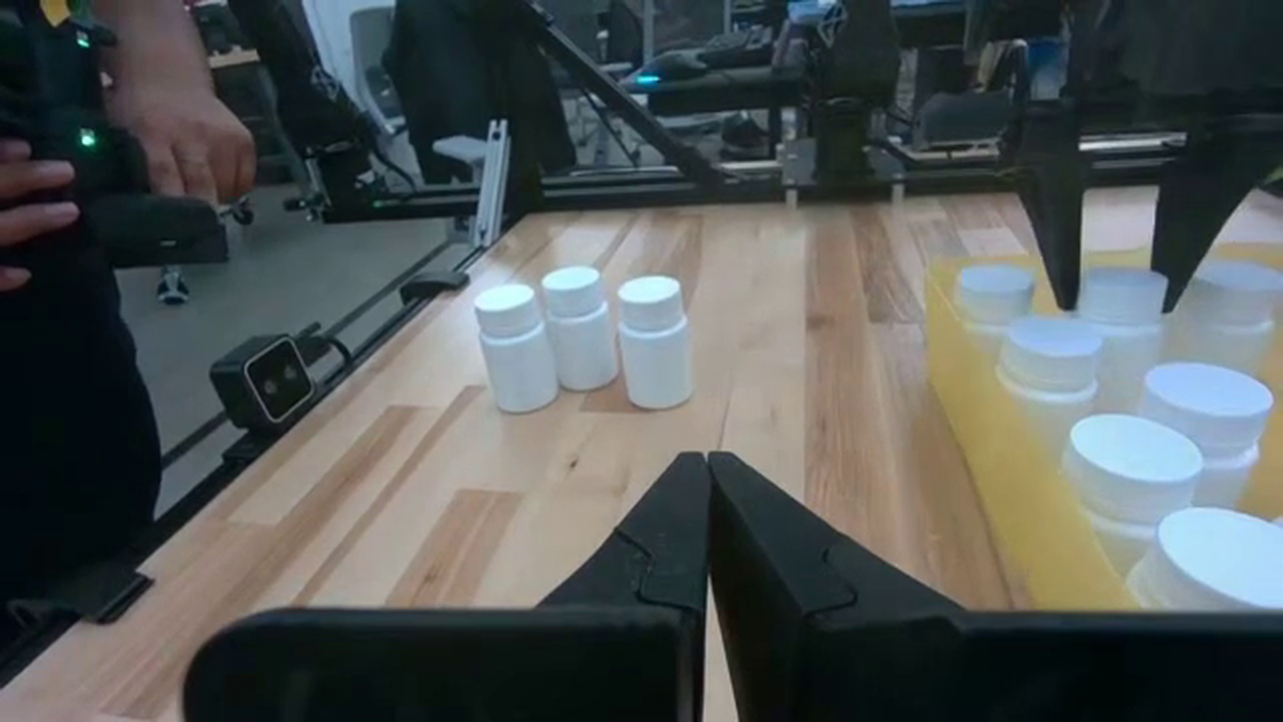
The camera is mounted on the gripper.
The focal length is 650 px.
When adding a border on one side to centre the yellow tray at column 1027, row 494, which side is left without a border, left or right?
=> left
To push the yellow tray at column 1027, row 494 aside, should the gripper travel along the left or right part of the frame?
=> right
